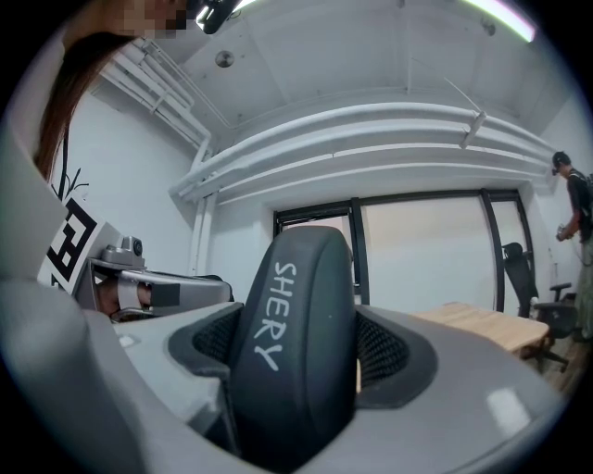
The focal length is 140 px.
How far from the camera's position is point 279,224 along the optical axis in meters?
1.62

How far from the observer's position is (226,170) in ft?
4.07

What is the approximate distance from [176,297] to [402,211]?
1.69 m

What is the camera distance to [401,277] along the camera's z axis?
44.39 inches

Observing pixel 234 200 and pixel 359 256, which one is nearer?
pixel 359 256

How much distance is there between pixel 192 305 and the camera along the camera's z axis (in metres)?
0.10

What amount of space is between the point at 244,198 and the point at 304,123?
1.06 m

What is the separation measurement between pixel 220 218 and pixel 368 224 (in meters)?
1.74

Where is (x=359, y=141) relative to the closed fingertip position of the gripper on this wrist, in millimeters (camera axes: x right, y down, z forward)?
(473, -765, 788)

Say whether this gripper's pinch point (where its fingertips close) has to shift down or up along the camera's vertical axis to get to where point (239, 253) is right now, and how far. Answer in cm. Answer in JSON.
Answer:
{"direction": "down", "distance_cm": 13.9}

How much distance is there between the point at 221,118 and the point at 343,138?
73.78 inches

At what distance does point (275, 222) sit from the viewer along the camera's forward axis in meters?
1.62

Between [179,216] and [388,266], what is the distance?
248.0 centimetres

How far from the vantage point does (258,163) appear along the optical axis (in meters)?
1.13

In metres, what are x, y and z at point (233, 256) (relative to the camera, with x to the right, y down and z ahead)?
(-0.709, 0.237, 1.435)

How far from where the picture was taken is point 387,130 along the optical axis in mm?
786

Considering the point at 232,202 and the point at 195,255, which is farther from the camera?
the point at 232,202

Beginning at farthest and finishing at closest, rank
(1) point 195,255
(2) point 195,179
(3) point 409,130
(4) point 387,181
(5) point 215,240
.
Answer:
(5) point 215,240, (1) point 195,255, (2) point 195,179, (4) point 387,181, (3) point 409,130

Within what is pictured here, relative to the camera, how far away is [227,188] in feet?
5.04

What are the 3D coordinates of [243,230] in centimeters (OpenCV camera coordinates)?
(-59.6, -4.5, 145.9)

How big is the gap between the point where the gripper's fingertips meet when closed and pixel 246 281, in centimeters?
137.1

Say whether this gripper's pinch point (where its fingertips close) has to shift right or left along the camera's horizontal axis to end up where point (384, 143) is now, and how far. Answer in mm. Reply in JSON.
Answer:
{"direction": "right", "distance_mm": 678}

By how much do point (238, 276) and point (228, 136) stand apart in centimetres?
219.1

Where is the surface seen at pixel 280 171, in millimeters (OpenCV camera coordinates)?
(-178, -630, 1314)

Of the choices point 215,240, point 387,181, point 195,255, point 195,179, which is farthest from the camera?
point 215,240

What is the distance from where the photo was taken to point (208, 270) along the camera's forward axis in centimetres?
152.1

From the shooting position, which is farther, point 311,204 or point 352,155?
point 311,204
